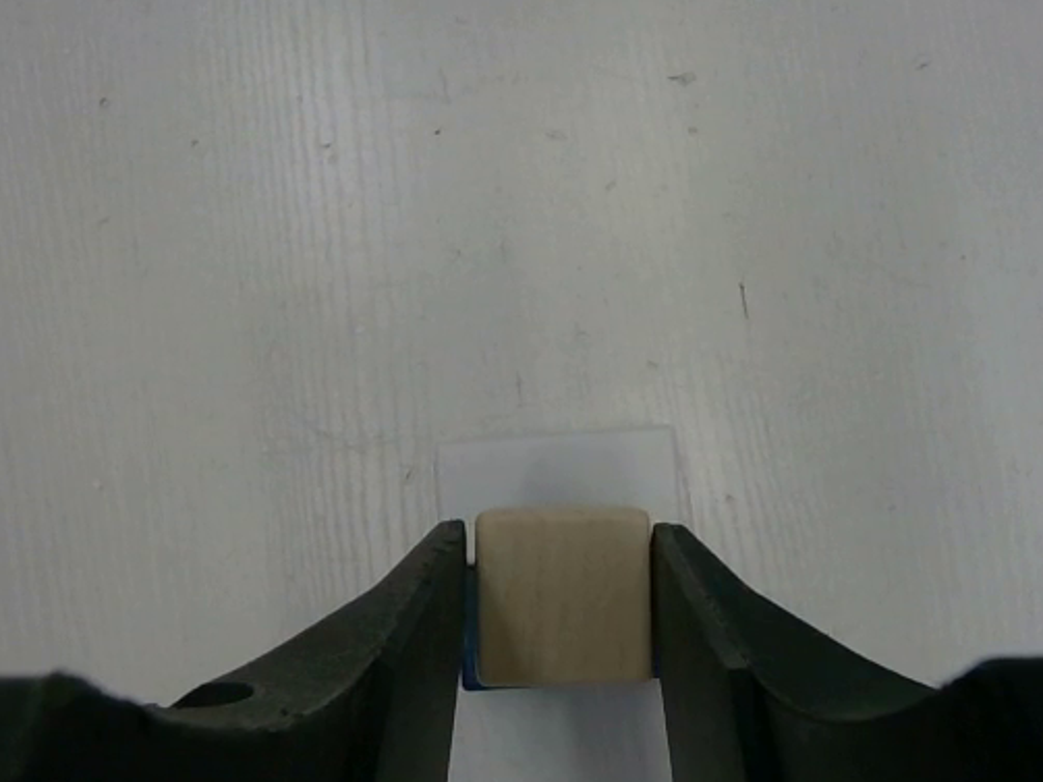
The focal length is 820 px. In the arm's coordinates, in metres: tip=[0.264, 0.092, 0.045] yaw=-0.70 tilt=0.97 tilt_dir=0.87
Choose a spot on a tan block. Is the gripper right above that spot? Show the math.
Tan block: pixel (562, 569)
Where the gripper would land: (564, 524)
Gap right in the image ≈ -0.001 m
Gap up in the image ≈ -0.007 m
Image right, in the arm's axes = (cos(yaw), sin(yaw)) = (cos(-0.70), sin(-0.70)) = (0.765, -0.644)
Image up, in the arm's axes = (-sin(yaw), cos(yaw)) = (0.644, 0.765)
Move = gap right × image right + gap up × image up = -0.001 × (0.765, -0.644) + (-0.007) × (0.644, 0.765) = (-0.005, -0.005) m
Goal = tip + move = (0.264, 0.092) + (-0.005, -0.005) = (0.259, 0.087) m
Distance to move = √((-0.005)² + (-0.005)²) = 0.007 m
Lined up (within 0.02 m)? 0.007 < 0.02, so yes
